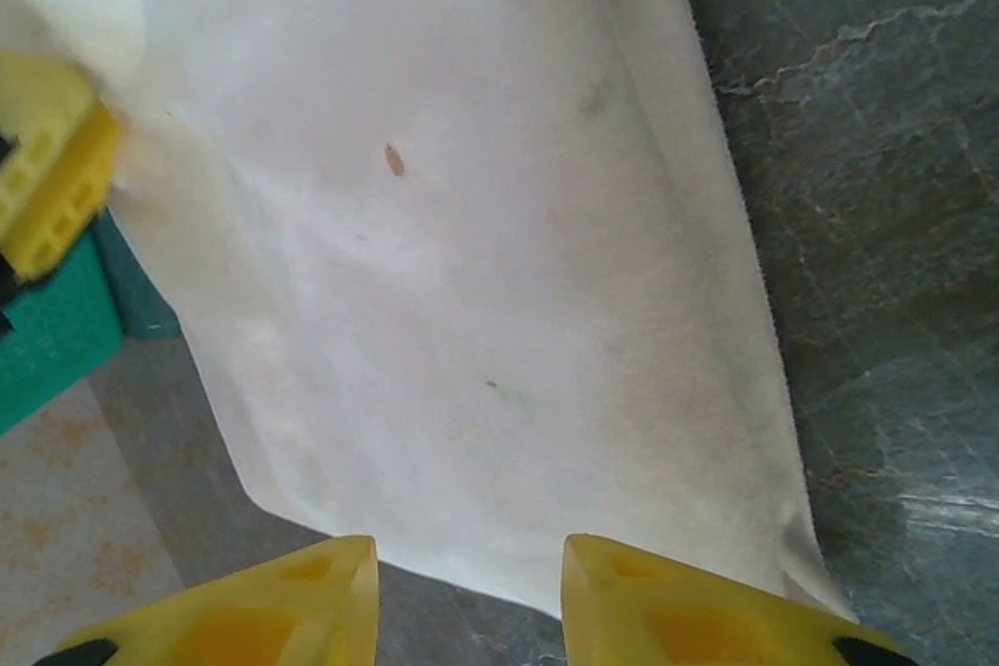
Prompt: How far ahead of the fingertips is the basket at (25, 334), measured along the gripper's pointing direction?
Response: 262 millimeters

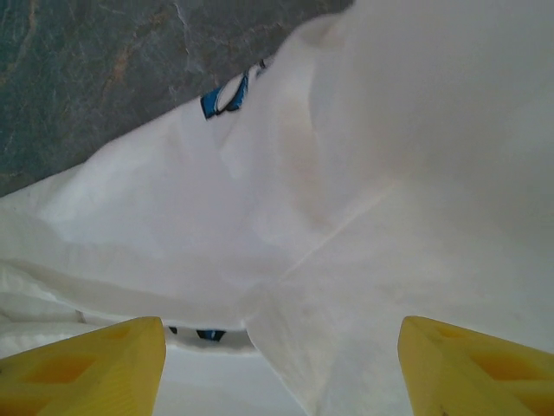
Prompt: How far ahead of the fingertips is the white cloth at (389, 173), measured along the gripper's pointing direction?
Response: 75 millimeters

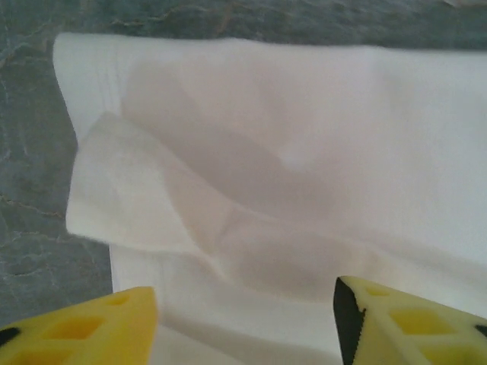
Prompt: How far ahead of the fingertips is the white t-shirt at (304, 152), measured along the gripper's pointing direction?
Response: 38 millimeters

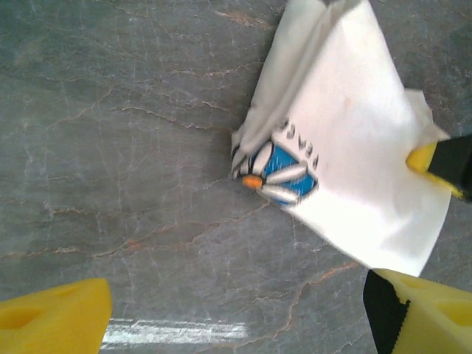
Prompt: How far ahead of the fingertips is the white cloth at (355, 147), measured along the gripper's pointing direction?
Response: 182 millimeters

